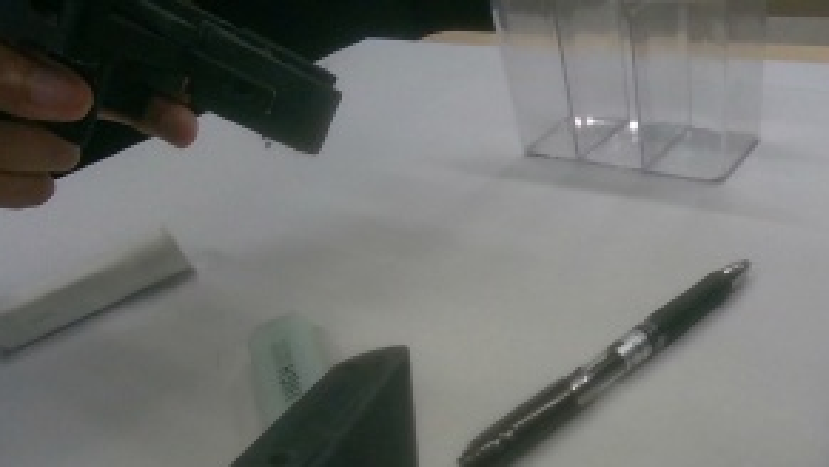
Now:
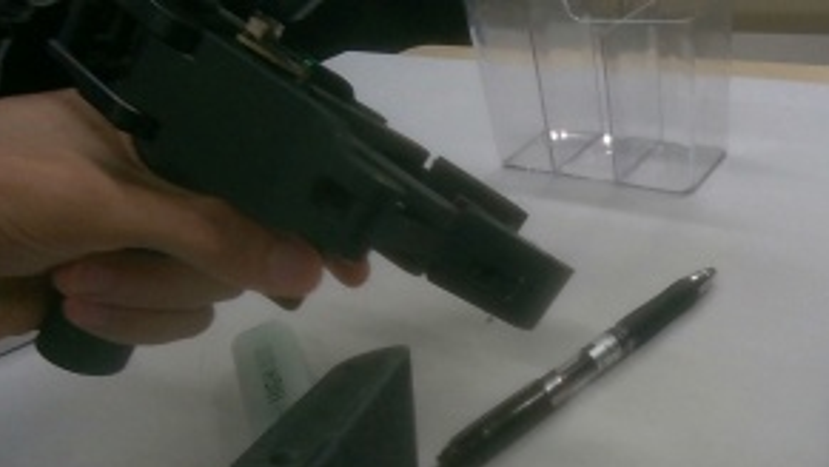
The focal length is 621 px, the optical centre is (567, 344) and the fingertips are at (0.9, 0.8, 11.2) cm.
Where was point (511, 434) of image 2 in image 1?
[535, 435]
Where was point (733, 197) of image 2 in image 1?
[767, 186]
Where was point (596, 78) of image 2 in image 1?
[624, 62]
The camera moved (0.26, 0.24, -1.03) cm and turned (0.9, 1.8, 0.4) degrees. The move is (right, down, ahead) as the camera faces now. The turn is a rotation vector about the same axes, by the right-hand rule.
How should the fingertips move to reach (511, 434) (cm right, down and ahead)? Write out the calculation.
Match in image 1: (535, 435)
Lens distortion: small, but the parallax is too slight for a reliable depth
Depth: about 21.0 cm
Right of the camera = (x - centre x) * depth / focal length = (511 - 567) * 21.0 / 621 = -1.9 cm
Down from the camera = (y - centre y) * depth / focal length = (434 - 344) * 21.0 / 621 = 3.0 cm
From the fingertips = (right, down, depth) - fingertips = (-1.9, 3.0, 21.0) - (0.9, 0.8, 11.2) = (-2.8, 2.2, 9.8) cm
Is that point where the fingertips would close? no
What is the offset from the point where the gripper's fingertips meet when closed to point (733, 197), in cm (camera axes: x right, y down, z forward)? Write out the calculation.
Match in image 1: (767, 186)
Lens distortion: small
With the camera's turn undone = (767, 186) rotated by (-0.9, -1.8, -0.4) degrees = (744, 196)
Disparity in x = 744 - 733 = 11 px
Pixels from centre = 744 - 567 = 177 px
Depth = (focal length * move right - pixels from centre * move ahead) / disparity = (621 * 0.26 - 177 * (-1.03)) / 11 = (161.46 - (-182.31)) / 11 = 343.77 / 11 = 31.3 cm
Right of the camera = (x - centre x) * depth / focal length = (733 - 567) * 31.3 / 621 = 8.4 cm
Down from the camera = (y - centre y) * depth / focal length = (197 - 344) * 31.3 / 621 = -7.4 cm
From the fingertips = (right, down, depth) - fingertips = (8.4, -7.4, 31.3) - (0.9, 0.8, 11.2) = (7.5, -8.2, 20.1) cm
Is that point where the fingertips would close? no
